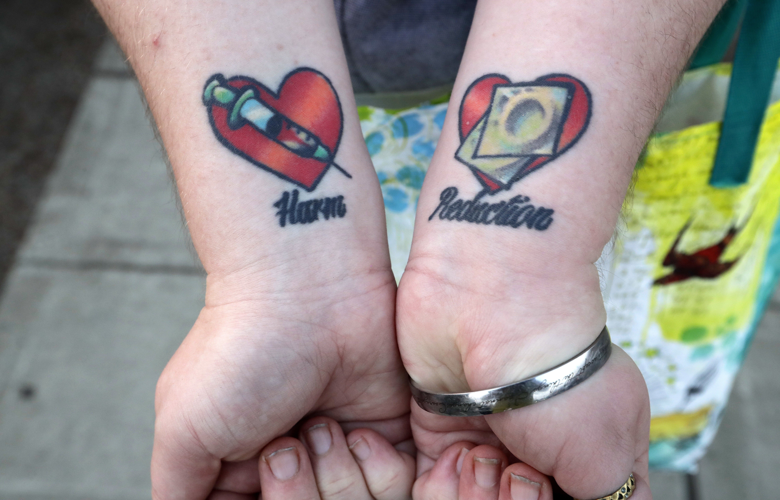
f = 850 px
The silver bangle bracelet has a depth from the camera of 263 mm.
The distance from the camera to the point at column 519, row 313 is 264 mm.
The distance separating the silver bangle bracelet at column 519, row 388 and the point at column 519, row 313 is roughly 23 mm.
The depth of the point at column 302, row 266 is 286 mm.
